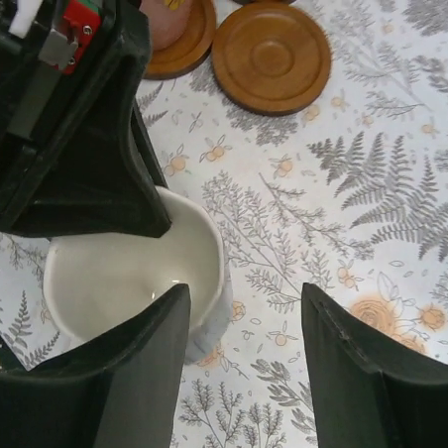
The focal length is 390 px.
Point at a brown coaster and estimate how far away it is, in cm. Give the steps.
Position in the image: (270, 52)
Edges: (212, 58), (330, 58)
Span in pixels = 330 − 212 = 118 px
Physical span ≈ 10.7 cm
Depth = focal length × physical span ÷ span in pixels = 390 × 10.7 ÷ 118 = 35.4 cm
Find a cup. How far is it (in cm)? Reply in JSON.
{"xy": [102, 277], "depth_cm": 20.2}
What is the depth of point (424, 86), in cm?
36.7
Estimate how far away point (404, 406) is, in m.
0.052
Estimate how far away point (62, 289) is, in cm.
18.0
